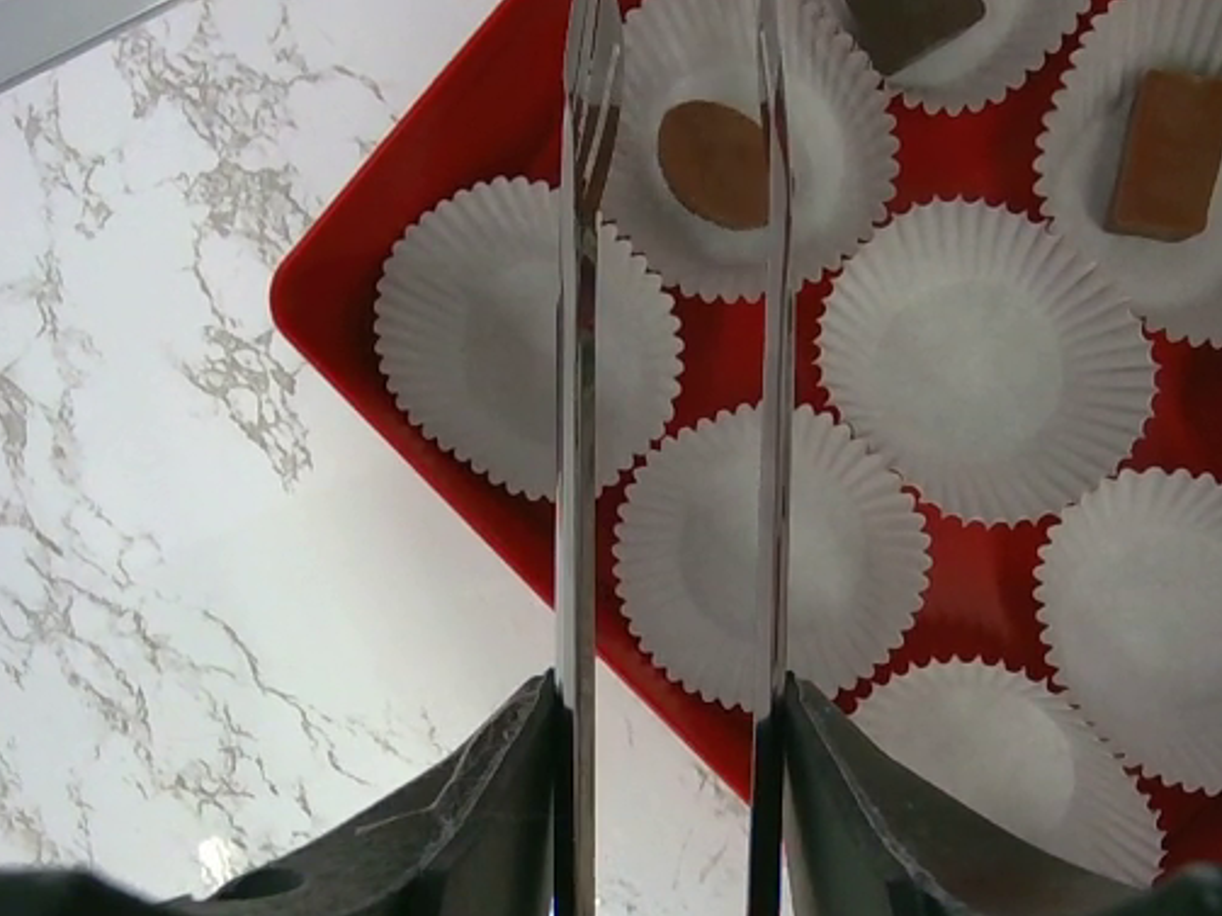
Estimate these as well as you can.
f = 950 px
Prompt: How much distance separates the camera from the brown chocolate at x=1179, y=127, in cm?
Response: around 21 cm

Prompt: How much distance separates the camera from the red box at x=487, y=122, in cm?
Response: around 22 cm

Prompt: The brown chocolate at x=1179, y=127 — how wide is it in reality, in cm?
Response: around 2 cm

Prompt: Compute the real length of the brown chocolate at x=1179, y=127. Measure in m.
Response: around 0.04 m

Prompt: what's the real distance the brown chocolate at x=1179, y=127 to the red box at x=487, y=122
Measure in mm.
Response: around 158 mm

